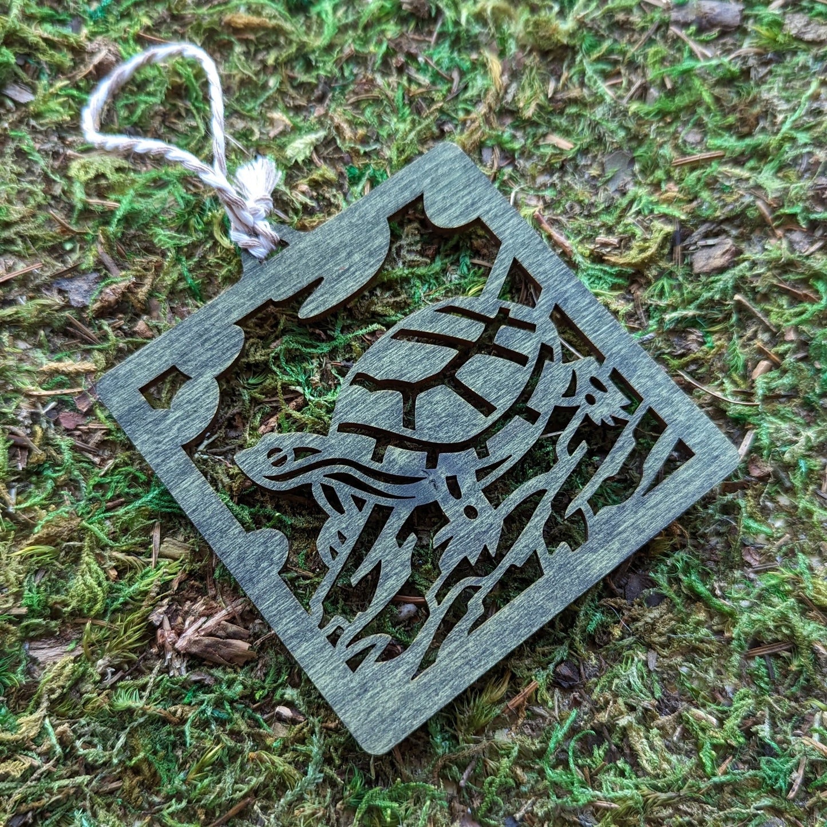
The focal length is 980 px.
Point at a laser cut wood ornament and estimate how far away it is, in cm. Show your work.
Pixel: (430, 446)
Endpoints: (162, 476), (708, 421)
Size in the image = sqrt((708 - 162)^2 + (476 - 421)^2) = 549 px
Physical size ≈ 8.5 cm
Depth = focal length * physical size / size in the image = 980 * 8.5 / 549 = 15.2 cm
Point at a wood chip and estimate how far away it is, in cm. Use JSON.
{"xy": [698, 158], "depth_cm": 17.2}
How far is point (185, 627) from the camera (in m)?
0.149
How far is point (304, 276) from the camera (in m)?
0.157
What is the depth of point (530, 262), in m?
0.159
